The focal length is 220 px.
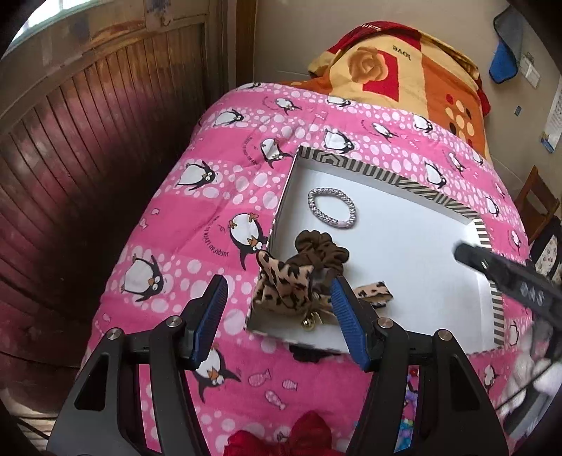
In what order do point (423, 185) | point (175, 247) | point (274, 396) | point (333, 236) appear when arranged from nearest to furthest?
point (274, 396), point (175, 247), point (333, 236), point (423, 185)

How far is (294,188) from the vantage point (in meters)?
0.258

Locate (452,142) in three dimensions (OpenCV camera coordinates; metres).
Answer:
(0.398, -0.199, 0.343)

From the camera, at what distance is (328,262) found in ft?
0.614

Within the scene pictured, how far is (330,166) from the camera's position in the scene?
277 millimetres

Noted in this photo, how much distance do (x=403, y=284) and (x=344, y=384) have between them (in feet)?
0.416

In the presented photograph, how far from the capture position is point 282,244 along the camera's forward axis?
21.8 centimetres

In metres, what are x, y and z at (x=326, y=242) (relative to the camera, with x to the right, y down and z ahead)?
(0.045, 0.011, 0.200)

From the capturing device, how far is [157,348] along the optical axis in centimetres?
5.8

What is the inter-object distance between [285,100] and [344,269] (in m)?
0.335

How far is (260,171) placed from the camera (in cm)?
27.5

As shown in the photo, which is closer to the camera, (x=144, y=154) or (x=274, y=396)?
(x=274, y=396)

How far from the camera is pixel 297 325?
17.7 cm

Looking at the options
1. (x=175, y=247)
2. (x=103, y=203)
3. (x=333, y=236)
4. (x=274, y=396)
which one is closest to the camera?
(x=274, y=396)

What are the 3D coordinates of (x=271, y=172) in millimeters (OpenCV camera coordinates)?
(-9, -74, 275)

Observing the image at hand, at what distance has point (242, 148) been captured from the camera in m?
0.289

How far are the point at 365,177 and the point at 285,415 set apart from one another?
0.295 metres

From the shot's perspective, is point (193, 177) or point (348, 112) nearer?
point (193, 177)

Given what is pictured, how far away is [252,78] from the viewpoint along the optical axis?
24.54 inches

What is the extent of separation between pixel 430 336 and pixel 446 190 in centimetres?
36.1

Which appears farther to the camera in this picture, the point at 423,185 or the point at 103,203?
the point at 103,203

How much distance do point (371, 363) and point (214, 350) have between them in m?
0.149

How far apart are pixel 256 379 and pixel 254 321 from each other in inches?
2.15
